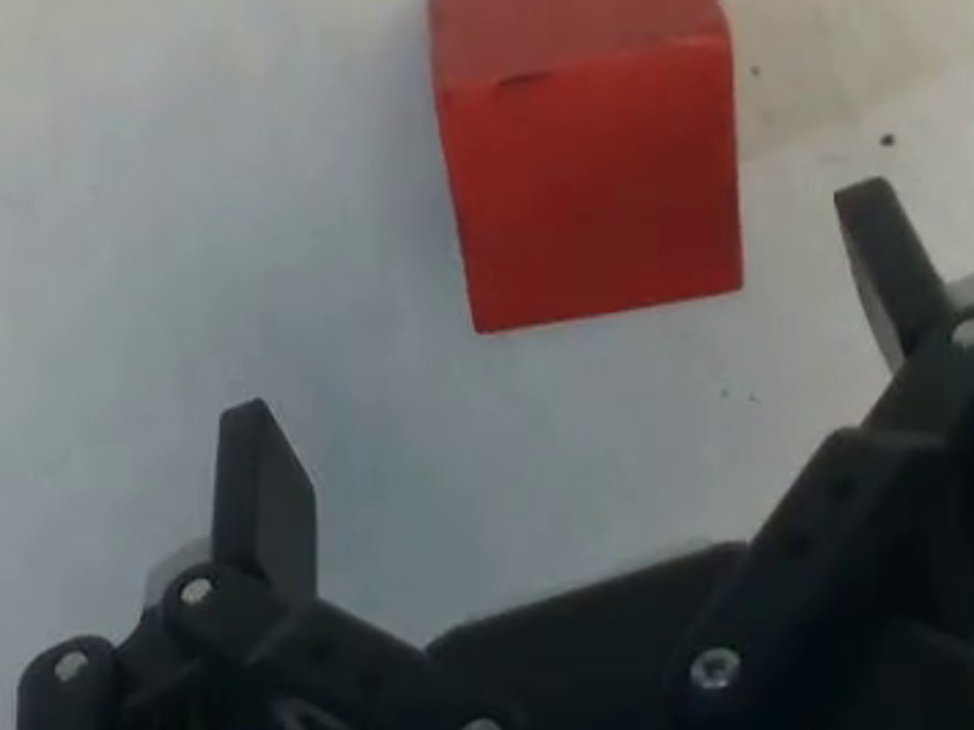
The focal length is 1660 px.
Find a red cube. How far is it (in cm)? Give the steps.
Location: (585, 78)
Endpoints: (444, 159), (733, 108)
Apparent size = sqrt((733 - 444)^2 + (159 - 108)^2) = 293 px
Actual size: about 4.7 cm
Distance from the camera = focal length * actual size / apparent size = 1660 * 4.7 / 293 = 26.6 cm
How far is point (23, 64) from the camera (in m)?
0.323
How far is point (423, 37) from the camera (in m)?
0.317
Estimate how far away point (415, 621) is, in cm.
41.1
